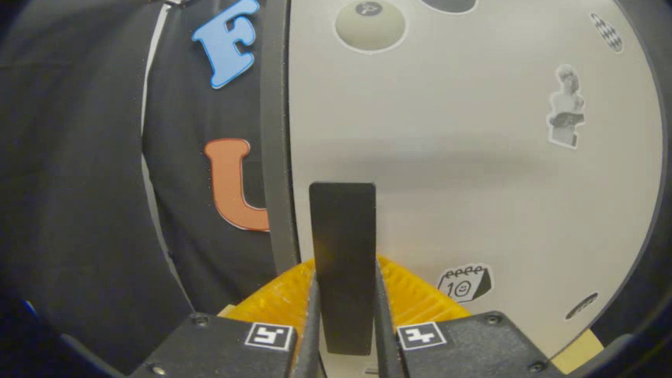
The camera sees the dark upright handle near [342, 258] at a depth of 12.1 cm.
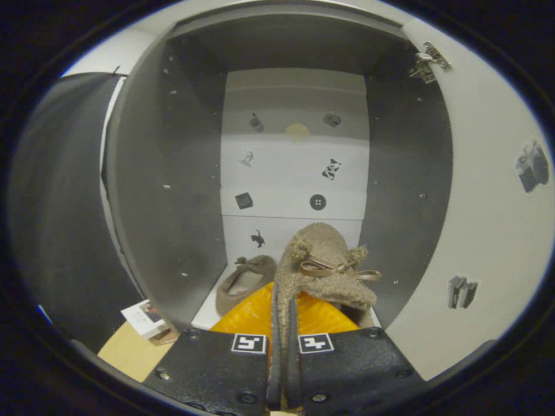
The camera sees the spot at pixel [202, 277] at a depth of 31.8 cm.
